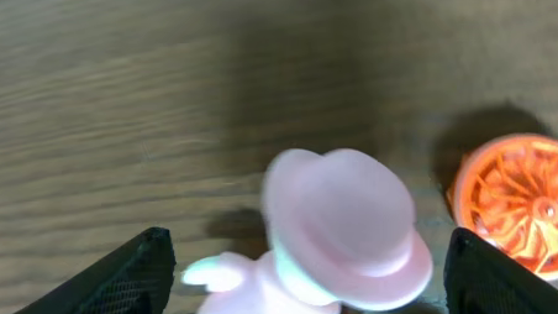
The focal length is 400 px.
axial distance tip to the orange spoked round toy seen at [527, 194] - 4.3 centimeters
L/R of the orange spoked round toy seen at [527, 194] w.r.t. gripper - Right
